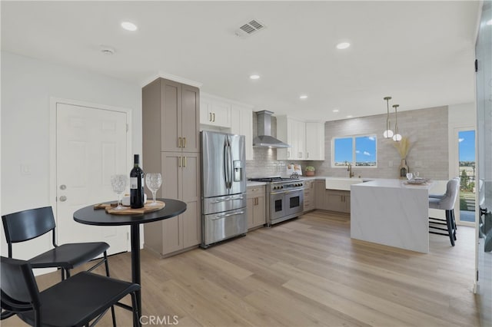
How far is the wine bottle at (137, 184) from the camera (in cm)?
165.6
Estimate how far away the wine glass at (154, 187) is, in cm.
183.6
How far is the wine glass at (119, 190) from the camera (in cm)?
176.2
